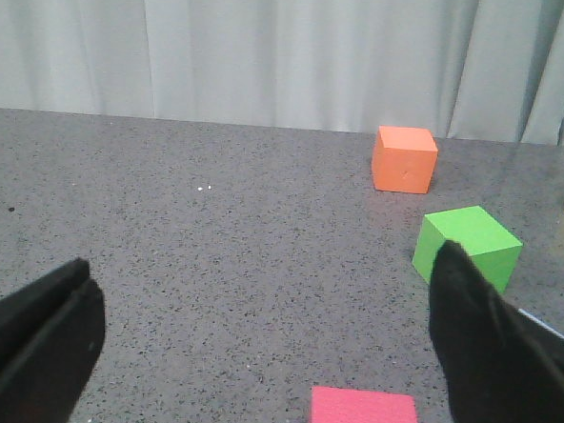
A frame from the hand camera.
Is the point at (533, 284) set back farther from the camera than the pinkish-red cube @ (366, 416)? (yes/no) Yes.
How far are the pinkish-red cube @ (366, 416) and the point at (533, 284) from each other? 27.0 cm.
Which one's nearer, the point at (538, 251) or the point at (409, 126)? The point at (538, 251).
Please compare the point at (97, 132) and the point at (78, 199) and say which is nearer to the camera. The point at (78, 199).
does the point at (394, 179) exceed 100 cm in distance from the camera
(yes/no) No.
What's the camera depth reading for the point at (15, 16)? 63.7 cm.
